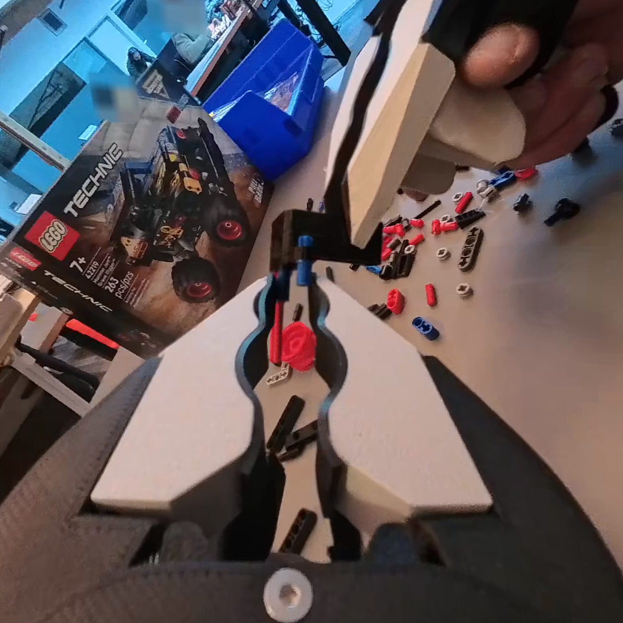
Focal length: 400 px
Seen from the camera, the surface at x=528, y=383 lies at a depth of 178 millimeters.
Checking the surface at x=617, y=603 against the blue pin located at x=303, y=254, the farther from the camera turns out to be the blue pin located at x=303, y=254.
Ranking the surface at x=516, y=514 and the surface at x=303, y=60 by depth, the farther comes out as the surface at x=303, y=60.
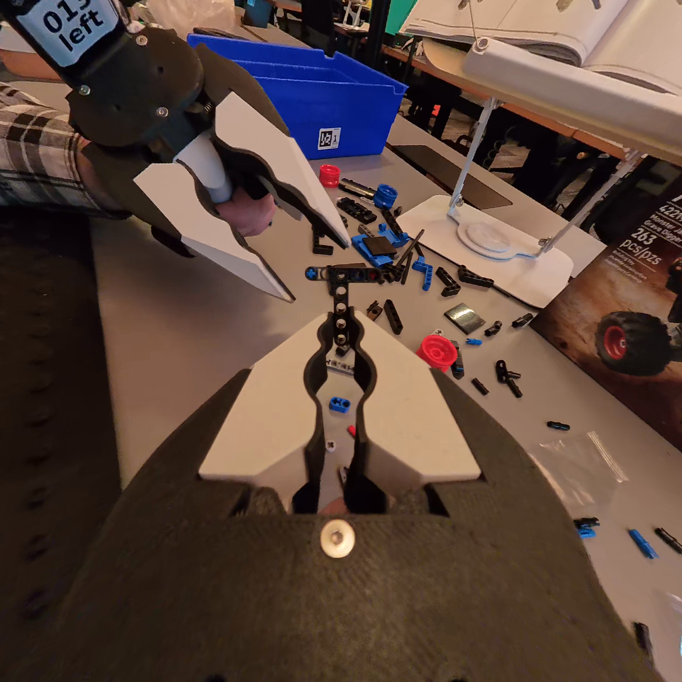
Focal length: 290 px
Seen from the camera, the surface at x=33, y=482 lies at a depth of 139 millimeters.
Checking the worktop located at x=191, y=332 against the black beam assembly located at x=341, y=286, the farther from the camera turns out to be the worktop.
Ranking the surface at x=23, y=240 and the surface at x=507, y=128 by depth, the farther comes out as the surface at x=507, y=128.
